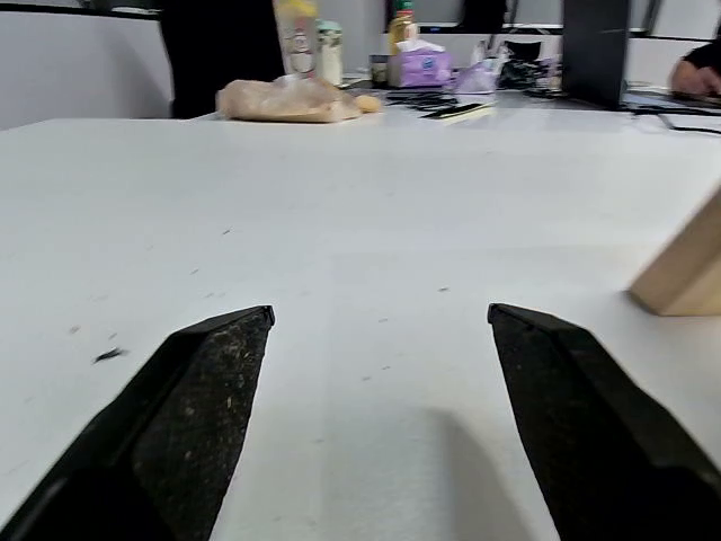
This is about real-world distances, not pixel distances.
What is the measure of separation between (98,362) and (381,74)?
37.09 inches

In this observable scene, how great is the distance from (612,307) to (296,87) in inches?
20.32

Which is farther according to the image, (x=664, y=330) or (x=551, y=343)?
(x=664, y=330)

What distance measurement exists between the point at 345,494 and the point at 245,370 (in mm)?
39

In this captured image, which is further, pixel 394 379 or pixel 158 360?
pixel 394 379

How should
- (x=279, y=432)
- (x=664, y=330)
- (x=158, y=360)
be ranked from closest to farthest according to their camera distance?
(x=158, y=360)
(x=279, y=432)
(x=664, y=330)

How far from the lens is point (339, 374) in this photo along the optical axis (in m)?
0.117

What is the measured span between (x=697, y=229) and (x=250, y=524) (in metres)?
0.176

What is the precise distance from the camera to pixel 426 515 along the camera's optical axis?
80mm

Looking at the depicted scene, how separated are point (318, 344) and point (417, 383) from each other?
39mm

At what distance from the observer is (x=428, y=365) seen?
121 millimetres

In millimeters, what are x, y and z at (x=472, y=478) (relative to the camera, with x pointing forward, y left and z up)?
(88, -27, -48)

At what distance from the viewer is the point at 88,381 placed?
11.3 centimetres

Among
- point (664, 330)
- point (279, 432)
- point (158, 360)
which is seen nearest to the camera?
point (158, 360)

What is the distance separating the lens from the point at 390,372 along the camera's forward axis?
118 millimetres

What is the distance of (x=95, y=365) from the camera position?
0.389 ft

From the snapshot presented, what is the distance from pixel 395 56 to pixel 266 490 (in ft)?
3.108

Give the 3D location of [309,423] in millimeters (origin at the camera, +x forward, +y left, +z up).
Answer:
(101, 18, -39)

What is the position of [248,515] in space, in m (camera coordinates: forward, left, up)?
(0.078, 0.028, -0.051)

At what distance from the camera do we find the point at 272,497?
0.082m

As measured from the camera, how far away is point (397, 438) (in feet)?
0.319

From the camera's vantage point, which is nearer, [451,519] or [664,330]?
[451,519]

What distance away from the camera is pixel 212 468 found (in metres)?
0.068
